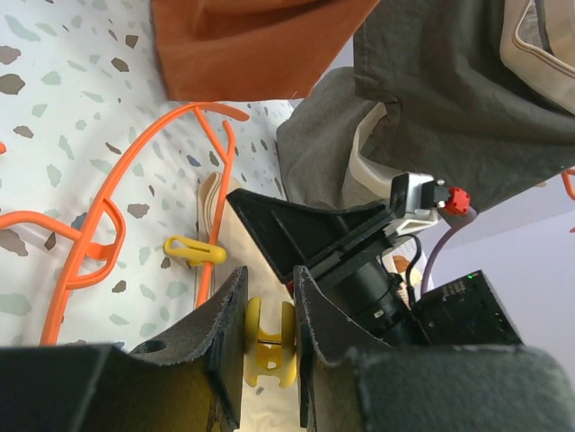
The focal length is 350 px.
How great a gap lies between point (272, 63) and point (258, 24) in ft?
0.151

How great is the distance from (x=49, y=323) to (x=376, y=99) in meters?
0.398

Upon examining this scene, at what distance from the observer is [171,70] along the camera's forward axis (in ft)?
1.170

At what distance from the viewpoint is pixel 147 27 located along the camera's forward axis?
380mm

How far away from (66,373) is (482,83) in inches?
17.36

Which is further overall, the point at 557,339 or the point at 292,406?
the point at 557,339

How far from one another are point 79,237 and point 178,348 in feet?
0.568

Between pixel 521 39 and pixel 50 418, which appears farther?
pixel 521 39

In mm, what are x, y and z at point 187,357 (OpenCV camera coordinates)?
(-20, 26, 64)

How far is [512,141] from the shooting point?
385mm

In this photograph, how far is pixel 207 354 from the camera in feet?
0.233

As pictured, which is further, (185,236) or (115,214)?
(185,236)

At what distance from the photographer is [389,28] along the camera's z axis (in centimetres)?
41.2

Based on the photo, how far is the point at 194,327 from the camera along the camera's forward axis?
0.087m

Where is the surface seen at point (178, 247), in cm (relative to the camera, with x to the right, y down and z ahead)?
(-9.7, 2.5, 29.6)

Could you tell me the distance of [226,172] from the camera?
12.68 inches

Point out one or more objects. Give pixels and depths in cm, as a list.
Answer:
- yellow plastic clip [268, 346]: 13.3 cm

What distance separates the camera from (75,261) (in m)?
0.202
